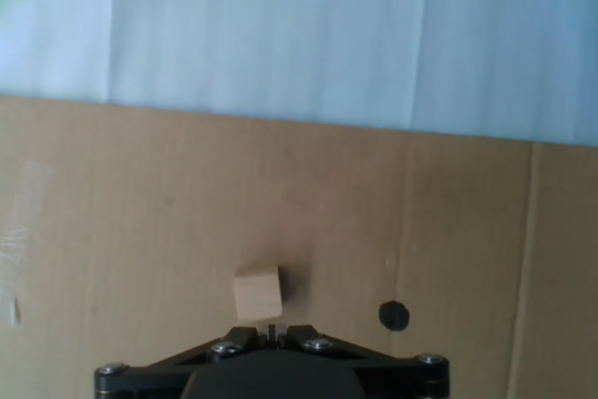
The true width of the block located at (257,280) is 32 mm.
